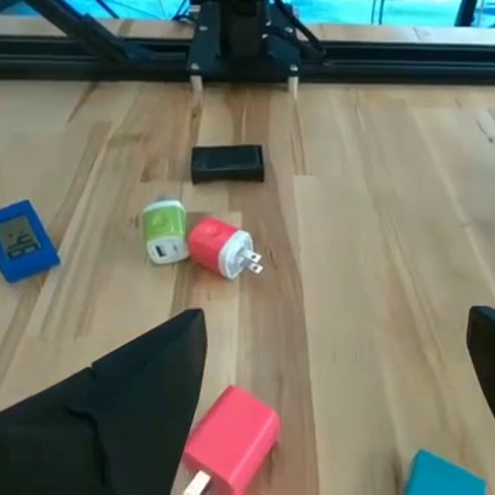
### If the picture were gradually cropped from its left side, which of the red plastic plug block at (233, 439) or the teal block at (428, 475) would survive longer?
The teal block.

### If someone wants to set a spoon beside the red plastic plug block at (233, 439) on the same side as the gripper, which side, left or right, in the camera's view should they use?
Right.

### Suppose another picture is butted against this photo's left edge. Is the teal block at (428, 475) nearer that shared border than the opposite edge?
No.

